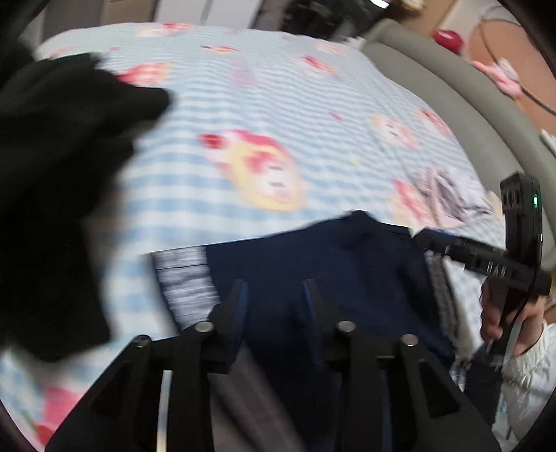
Prompt: How big is the depth gap between pixel column 364, row 95 and pixel column 106, row 168?
Response: approx. 16.4 inches

Prompt: How big is the depth gap between pixel column 375, row 167 and pixel column 185, row 196?
Response: approx. 8.1 inches

Prompt: How big is the depth gap between pixel column 388, row 88 and pixel column 182, row 234?
Response: approx. 19.4 inches

